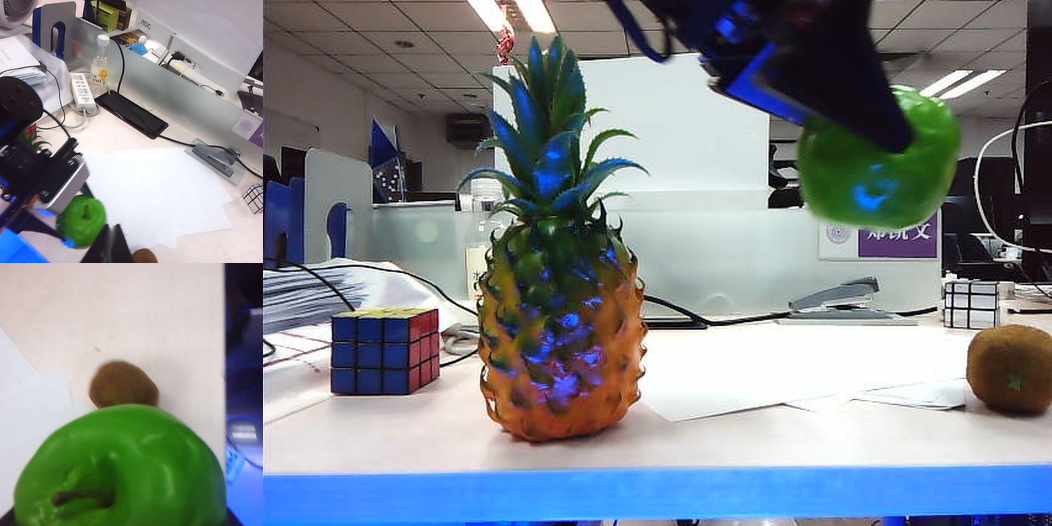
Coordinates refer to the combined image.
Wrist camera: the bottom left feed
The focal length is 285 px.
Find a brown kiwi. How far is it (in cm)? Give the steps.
Position in the image: (123, 385)
Edge pixels: (89, 384), (153, 382)
Size in pixels = sqrt((153 - 89)^2 + (384 - 382)^2) = 64 px
Physical size: about 6.1 cm
Depth = focal length * physical size / size in pixels = 285 * 6.1 / 64 = 27.2 cm
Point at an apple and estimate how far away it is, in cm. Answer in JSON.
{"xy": [123, 478], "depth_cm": 8.6}
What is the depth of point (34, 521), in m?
0.081
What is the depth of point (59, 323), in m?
0.384
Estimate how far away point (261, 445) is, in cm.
95.1
